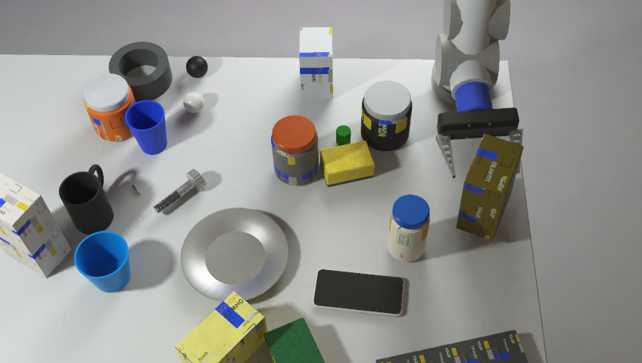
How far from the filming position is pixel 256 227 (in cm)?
137.3

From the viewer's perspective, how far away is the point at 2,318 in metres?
1.30

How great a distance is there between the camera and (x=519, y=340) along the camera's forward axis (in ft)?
4.07

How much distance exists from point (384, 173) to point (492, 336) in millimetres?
356

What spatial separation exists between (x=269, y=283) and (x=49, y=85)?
0.63 m

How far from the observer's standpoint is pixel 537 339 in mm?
1261

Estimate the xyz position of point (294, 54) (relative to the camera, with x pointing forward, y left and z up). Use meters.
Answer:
(2.453, 0.082, 0.388)

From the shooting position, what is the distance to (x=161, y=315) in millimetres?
1295

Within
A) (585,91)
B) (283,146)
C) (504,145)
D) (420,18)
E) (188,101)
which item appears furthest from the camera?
(420,18)

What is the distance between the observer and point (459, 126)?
1.35 m

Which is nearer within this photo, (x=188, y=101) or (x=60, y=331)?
(x=60, y=331)

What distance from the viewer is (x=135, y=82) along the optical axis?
1.51 meters

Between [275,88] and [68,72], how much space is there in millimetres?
414

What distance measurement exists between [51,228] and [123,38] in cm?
133.3

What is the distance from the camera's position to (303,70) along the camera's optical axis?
147.3 centimetres

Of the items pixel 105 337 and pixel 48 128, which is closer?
pixel 105 337

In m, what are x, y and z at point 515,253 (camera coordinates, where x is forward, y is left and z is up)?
(1.347, -0.326, -0.121)
